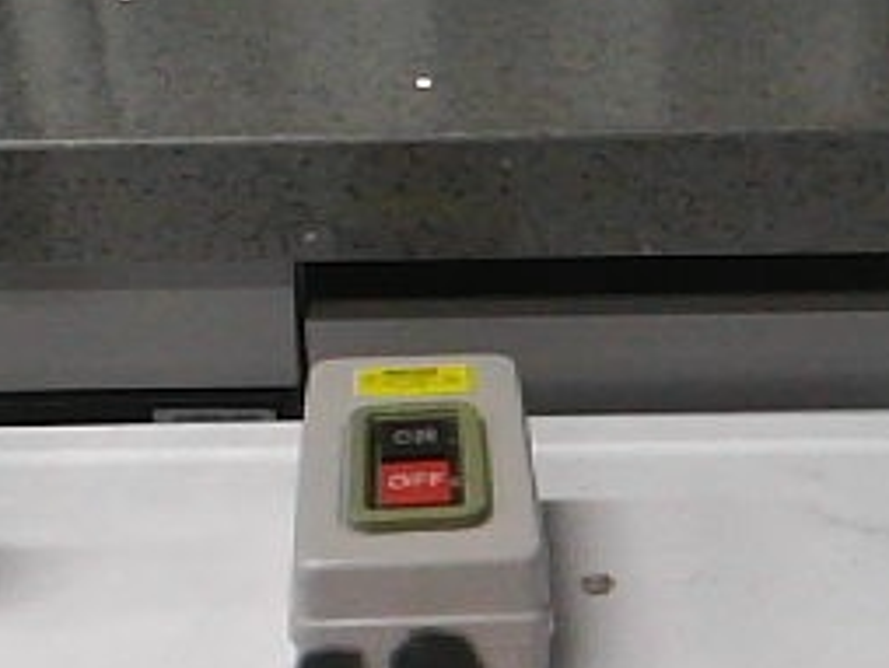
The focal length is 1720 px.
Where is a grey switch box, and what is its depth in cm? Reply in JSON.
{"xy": [425, 543], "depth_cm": 38.5}
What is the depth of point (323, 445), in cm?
42.5
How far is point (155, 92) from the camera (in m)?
0.537
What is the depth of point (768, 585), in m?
0.448
